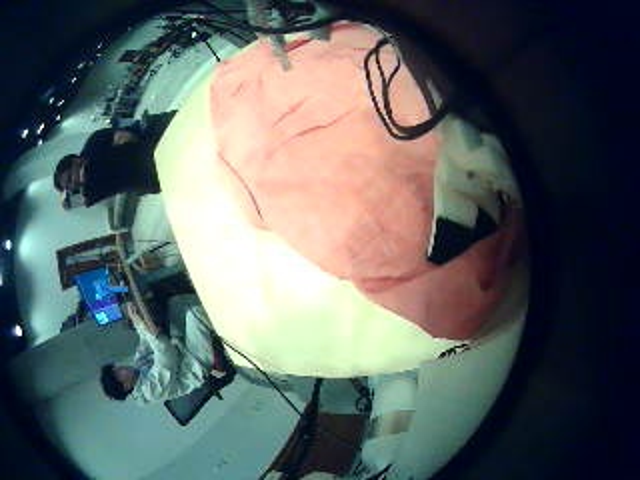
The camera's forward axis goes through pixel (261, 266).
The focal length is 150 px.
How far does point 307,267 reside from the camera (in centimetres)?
21.4

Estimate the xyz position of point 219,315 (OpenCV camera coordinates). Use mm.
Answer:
(-111, 128, 375)

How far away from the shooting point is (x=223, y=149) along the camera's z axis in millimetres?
224

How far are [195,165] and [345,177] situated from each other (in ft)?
1.007

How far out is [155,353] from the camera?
739 millimetres

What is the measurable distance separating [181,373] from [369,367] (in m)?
1.176

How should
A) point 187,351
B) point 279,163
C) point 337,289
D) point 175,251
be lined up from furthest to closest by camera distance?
1. point 175,251
2. point 187,351
3. point 337,289
4. point 279,163

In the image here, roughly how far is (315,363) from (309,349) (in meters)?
0.039

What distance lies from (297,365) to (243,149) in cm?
41.6

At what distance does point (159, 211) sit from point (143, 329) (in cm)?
185.5

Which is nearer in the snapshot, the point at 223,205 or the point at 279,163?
the point at 279,163

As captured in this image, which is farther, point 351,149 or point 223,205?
point 223,205

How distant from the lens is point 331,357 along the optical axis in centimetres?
23.1

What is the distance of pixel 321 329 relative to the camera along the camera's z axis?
8.97 inches

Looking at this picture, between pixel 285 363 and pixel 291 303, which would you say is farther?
pixel 285 363

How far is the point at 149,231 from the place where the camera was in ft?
7.601

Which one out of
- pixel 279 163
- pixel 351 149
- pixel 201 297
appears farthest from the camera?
pixel 201 297

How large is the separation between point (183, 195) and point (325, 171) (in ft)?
1.087

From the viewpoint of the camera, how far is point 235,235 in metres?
0.269

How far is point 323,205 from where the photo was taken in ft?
0.500

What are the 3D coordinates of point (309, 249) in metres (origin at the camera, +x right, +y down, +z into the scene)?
(0.059, -0.021, 0.178)

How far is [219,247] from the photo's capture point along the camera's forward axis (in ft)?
0.987

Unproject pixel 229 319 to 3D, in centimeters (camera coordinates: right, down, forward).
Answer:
(-8.0, 13.1, 35.6)
